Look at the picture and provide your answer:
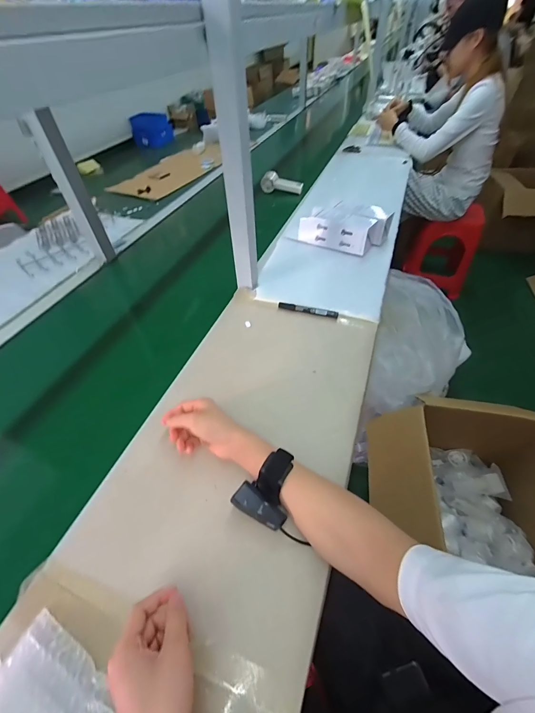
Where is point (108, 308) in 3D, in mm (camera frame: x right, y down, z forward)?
(-467, -141, 877)

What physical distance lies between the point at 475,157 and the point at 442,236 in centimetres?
40.1

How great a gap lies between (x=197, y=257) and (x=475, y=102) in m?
1.27

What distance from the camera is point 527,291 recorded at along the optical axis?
6.216 ft

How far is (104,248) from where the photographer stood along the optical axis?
0.82m

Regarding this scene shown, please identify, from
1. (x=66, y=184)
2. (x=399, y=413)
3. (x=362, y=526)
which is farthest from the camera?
(x=399, y=413)

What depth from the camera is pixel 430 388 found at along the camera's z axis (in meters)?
1.02

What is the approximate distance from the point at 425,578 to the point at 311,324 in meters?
0.49

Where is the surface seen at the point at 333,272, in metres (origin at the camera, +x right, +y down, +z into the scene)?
(0.174, -0.222, 0.785)

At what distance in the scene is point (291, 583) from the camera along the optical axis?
0.36 meters

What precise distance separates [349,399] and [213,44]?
0.65 metres

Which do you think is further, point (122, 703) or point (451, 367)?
point (451, 367)

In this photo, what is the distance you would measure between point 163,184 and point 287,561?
1.29 metres

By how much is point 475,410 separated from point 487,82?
122.1 cm

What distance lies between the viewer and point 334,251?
81.2 centimetres

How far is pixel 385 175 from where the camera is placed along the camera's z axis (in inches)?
44.30

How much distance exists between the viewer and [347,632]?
0.44 m

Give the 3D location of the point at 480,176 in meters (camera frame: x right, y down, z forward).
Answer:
(0.952, -0.805, 1.333)

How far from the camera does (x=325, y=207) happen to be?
82.2 cm

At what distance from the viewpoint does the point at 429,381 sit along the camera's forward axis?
1.02 m

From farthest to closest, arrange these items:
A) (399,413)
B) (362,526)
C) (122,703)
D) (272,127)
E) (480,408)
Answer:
(272,127), (480,408), (399,413), (362,526), (122,703)

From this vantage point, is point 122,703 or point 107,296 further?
point 107,296

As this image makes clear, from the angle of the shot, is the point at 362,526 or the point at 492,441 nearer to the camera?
the point at 362,526
